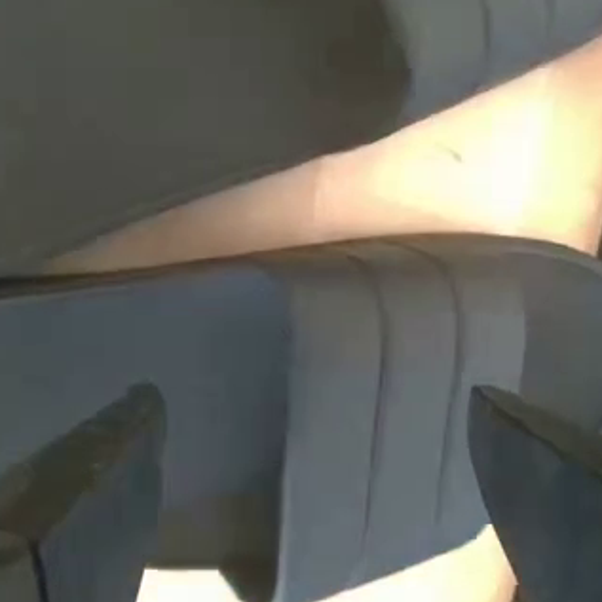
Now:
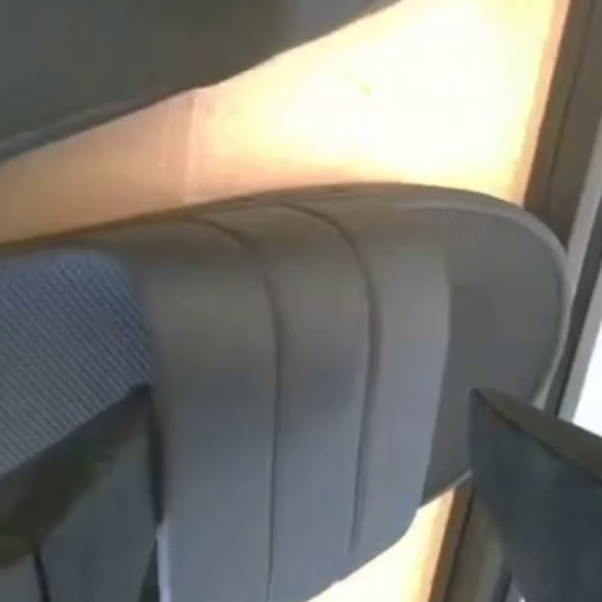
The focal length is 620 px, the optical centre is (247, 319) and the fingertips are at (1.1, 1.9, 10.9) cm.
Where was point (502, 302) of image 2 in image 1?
[575, 336]
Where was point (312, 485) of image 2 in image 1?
[409, 474]
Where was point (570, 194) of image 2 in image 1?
out of view
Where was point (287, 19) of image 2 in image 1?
[399, 105]
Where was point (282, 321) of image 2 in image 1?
[392, 331]
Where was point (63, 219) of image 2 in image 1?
[221, 248]
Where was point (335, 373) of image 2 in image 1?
[426, 377]
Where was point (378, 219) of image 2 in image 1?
[469, 258]
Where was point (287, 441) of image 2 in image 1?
[385, 430]
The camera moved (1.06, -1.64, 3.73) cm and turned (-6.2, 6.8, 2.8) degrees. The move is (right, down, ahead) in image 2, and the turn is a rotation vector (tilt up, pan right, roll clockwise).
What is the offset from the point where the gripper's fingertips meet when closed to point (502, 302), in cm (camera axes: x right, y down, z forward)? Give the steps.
Match in image 1: (575, 336)
Lens distortion: small
Without the rotation = (575, 336) rotated by (6.2, -6.8, -2.8) degrees = (486, 256)
Disparity in y = 256 − 302 = -46 px
Pixels from centre = 256 − 319 = -63 px
Depth = (focal length × move down − pixels from centre × move ahead) / disparity = (620 × (-1.64) − (-63) × 3.73) / (-46) = (-1016.8 − (-234.99)) / (-46) = -781.81 / (-46) = 17.0 cm
Right of the camera = (x − centre x) × depth / focal length = (502 − 247) × 17.0 / 620 = 7.0 cm
Down from the camera = (y − centre y) × depth / focal length = (302 − 319) × 17.0 / 620 = -0.5 cm
From the fingertips = (right, down, depth) − fingertips = (7.0, -0.5, 17.0) − (1.1, 1.9, 10.9) = (5.9, -2.4, 6.1) cm
Would closing now pinch that exact spot? no
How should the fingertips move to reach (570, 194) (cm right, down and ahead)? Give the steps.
Match in image 1: out of view, so can't triangulate
Depth ≈ 17.6 cm
Right of the camera = (x − centre x) × depth / focal length = (570 − 247) × 17.6 / 620 = 9.2 cm
Down from the camera = (y − centre y) × depth / focal length = (194 − 319) × 17.6 / 620 = -3.5 cm
From the fingertips = (right, down, depth) − fingertips = (9.2, -3.5, 17.6) − (1.1, 1.9, 10.9) = (8.1, -5.4, 6.7) cm
Would closing now pinch that exact spot? no
